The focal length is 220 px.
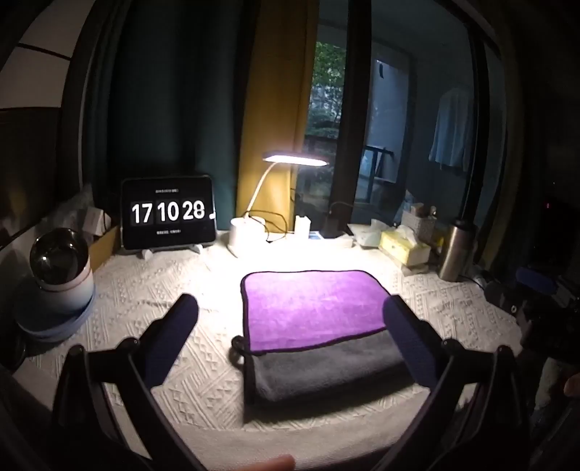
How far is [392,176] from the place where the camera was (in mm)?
2355

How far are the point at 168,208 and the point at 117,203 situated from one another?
154 mm

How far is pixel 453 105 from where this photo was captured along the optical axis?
4.351 ft

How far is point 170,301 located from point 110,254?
0.24 m

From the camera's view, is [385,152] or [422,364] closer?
[422,364]

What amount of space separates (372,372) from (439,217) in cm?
218.8

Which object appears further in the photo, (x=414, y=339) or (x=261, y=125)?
(x=261, y=125)

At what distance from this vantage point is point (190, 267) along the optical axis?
45.2cm

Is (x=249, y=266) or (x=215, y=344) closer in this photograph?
(x=215, y=344)

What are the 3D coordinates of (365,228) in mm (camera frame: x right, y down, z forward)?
(252, -19, 693)

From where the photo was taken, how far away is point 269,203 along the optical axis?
23.78 inches

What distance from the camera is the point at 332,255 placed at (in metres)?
0.60

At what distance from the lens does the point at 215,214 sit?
0.62 metres

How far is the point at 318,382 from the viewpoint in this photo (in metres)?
0.22

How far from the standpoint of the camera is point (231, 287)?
41.7cm

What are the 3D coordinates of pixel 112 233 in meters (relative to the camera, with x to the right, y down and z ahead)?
(-0.419, -0.002, 0.408)

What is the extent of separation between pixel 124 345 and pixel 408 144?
2.66 meters
